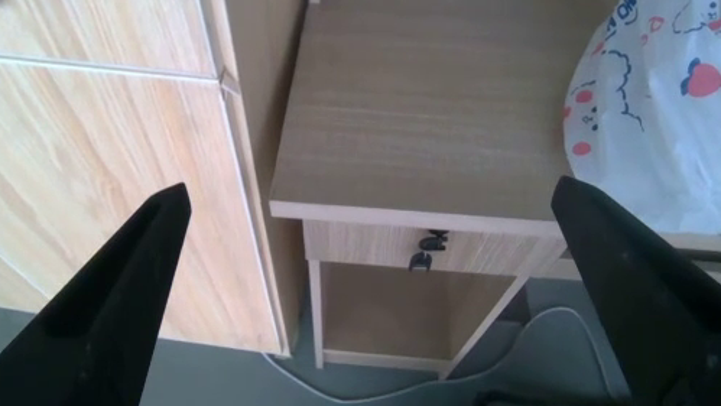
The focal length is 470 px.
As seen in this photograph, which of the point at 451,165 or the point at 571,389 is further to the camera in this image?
the point at 571,389

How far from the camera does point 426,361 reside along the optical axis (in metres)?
0.996

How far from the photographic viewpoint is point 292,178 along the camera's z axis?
0.484m

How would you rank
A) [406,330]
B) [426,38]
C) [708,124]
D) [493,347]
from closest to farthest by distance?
[708,124]
[426,38]
[406,330]
[493,347]

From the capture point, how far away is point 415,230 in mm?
519

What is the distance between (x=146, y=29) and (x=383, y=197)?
253mm

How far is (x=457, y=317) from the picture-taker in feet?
3.145

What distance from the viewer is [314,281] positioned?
68.5 cm

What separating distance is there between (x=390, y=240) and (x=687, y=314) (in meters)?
0.453

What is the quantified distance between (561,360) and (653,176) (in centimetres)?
81.9

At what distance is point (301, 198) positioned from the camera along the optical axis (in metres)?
0.470

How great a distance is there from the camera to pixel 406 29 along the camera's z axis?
0.638m

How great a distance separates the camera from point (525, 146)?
20.94 inches

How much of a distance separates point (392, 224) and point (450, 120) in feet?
0.474

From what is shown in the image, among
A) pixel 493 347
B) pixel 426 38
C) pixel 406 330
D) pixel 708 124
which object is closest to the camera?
pixel 708 124

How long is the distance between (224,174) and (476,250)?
0.957 ft

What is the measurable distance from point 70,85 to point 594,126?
0.493 meters

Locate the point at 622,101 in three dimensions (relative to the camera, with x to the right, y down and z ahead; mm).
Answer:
(240, -93, 471)

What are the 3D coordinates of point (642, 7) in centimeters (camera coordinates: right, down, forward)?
(25.4, -17.7, 46.5)

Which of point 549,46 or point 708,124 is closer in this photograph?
point 708,124

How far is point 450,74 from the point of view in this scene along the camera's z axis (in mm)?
592

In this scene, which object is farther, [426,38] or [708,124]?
[426,38]

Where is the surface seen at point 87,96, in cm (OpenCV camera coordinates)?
(-24.9, -9.7, 42.4)
